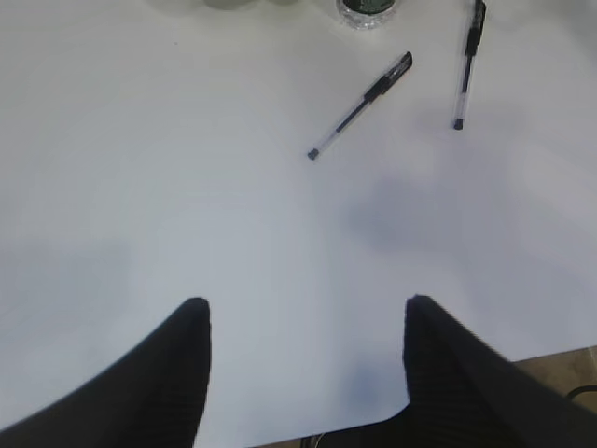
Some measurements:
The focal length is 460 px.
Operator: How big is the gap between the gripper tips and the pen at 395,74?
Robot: 383 mm
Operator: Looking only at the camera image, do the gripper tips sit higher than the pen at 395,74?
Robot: No
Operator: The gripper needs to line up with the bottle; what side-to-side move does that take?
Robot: Right by 53 mm
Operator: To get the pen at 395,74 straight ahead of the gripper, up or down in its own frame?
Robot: Up
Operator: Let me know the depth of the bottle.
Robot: 457 mm
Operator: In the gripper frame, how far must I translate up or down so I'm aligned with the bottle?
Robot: Up by 85 mm
